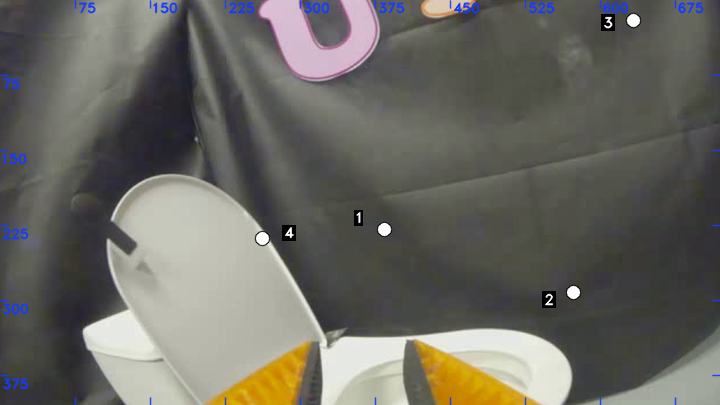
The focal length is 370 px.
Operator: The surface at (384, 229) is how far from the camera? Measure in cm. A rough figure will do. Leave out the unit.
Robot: 73
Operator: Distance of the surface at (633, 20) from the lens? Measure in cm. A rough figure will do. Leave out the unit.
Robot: 46
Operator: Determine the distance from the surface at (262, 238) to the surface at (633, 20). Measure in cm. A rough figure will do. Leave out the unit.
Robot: 87
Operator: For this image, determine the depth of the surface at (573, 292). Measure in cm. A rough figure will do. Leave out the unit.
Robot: 59
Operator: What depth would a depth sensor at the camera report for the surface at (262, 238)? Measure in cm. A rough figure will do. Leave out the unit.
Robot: 71
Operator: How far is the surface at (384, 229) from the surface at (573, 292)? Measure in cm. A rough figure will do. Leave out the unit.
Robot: 40
